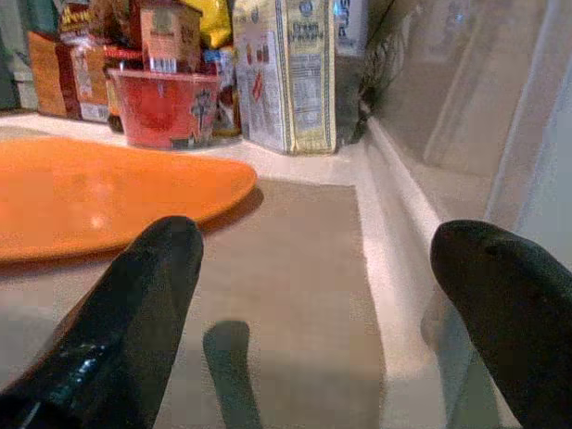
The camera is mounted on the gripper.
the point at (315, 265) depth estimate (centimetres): 19.2
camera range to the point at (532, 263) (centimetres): 7.1
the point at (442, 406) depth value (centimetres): 12.8
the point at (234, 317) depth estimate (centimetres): 15.0
